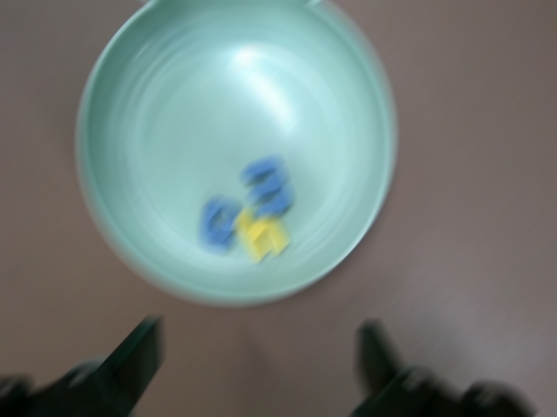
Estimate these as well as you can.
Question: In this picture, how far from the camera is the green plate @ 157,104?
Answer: 23.2 centimetres

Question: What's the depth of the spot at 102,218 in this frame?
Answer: 22.0 centimetres

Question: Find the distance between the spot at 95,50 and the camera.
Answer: 23.8 centimetres

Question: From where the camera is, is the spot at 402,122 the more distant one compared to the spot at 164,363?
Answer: Nope

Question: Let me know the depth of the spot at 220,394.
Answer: 25.9 centimetres

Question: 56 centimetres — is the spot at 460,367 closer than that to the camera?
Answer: Yep

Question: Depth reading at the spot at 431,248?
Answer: 23.0 centimetres

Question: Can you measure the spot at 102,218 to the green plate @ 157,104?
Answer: 8.6 centimetres

